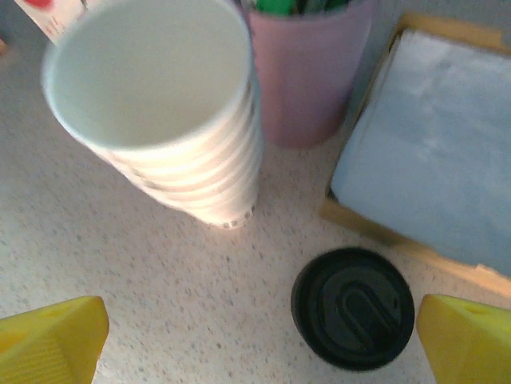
- the black lid distance to camera: 22.2 cm
- breadth of the black lid: 8.6 cm
